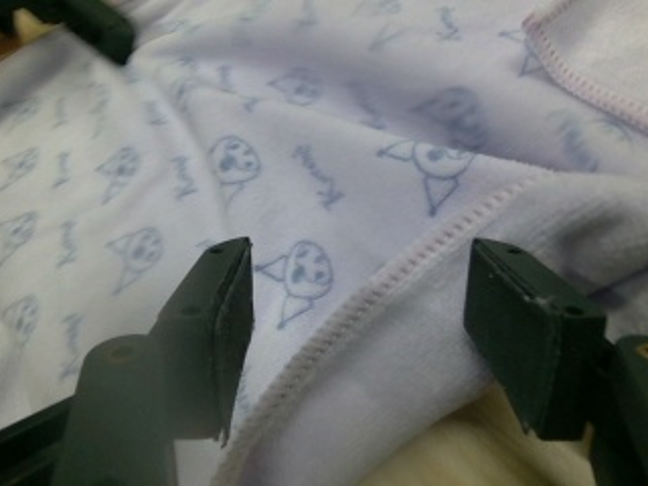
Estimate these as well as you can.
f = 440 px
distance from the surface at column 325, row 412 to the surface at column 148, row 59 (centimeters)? 22.8 centimeters.
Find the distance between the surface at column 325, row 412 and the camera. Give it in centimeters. 11.6 centimeters.
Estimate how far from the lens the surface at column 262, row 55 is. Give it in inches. 9.1 inches.
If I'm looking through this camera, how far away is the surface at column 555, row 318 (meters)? 0.072 meters.
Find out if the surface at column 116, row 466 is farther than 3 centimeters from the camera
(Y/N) Y.
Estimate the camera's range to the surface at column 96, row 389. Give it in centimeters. 6.2 centimeters.
